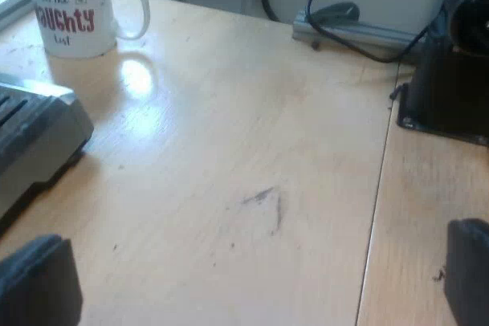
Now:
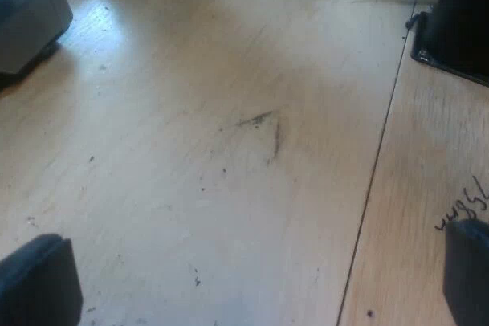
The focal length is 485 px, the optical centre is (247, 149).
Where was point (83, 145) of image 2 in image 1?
[107, 237]
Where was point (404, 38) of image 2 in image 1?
[389, 108]
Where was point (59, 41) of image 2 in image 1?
[83, 149]
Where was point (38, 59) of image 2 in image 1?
[66, 166]
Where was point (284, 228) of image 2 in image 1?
[290, 293]
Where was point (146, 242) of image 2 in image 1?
[165, 318]
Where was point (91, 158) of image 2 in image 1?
[115, 247]
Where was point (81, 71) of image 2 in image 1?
[103, 172]
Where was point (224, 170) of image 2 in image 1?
[232, 245]
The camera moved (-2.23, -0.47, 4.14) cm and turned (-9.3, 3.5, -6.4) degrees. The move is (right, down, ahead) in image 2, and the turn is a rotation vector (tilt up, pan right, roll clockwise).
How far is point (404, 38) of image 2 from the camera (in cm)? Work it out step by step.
In image 1: (389, 108)
Lens distortion: small
Corrected for the turn = (389, 108) rotated by (9.3, -3.5, 6.4) degrees = (369, 43)
Disparity in x = 369 - 404 = -35 px
Pixels from centre = 369 - 247 = 122 px
Depth = (focal length * move right - pixels from centre * move ahead) / disparity = (485 * (-2.23) - 122 * 4.14) / (-35) = (-1081.55 - 505.08) / (-35) = -1586.63 / (-35) = 45.3 cm
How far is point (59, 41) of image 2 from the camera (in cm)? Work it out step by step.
In image 1: (83, 149)
Lens distortion: small
Corrected for the turn = (83, 149) rotated by (9.3, -3.5, 6.4) degrees = (52, 48)
Disparity in x = 52 - 59 = -7 px, too small to triangulate
Depth by eye: about 36.9 cm
